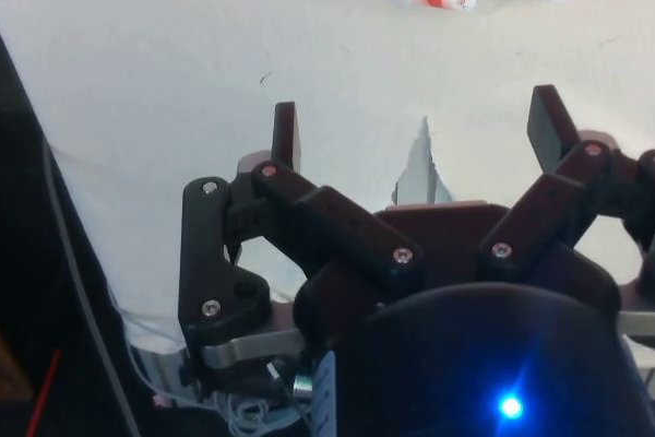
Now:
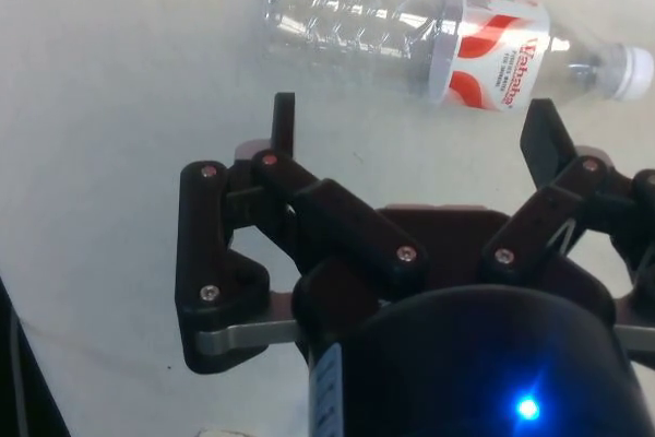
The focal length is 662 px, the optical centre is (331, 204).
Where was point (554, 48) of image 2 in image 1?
out of view
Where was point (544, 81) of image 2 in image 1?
out of view
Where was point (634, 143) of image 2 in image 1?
[566, 35]
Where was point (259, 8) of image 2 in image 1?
out of view
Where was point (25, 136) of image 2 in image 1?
[73, 31]
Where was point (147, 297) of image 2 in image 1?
[174, 167]
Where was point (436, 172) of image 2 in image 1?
[408, 60]
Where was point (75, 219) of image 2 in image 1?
[115, 101]
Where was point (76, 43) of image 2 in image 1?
out of view
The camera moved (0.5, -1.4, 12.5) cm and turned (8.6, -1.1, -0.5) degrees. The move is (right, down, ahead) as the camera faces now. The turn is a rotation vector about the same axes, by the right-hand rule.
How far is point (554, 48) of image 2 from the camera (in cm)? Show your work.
In image 1: out of view, so can't triangulate
Estimated depth ~ 37.2 cm
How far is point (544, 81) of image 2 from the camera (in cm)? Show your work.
In image 1: out of view, so can't triangulate
Estimated depth ~ 41.2 cm
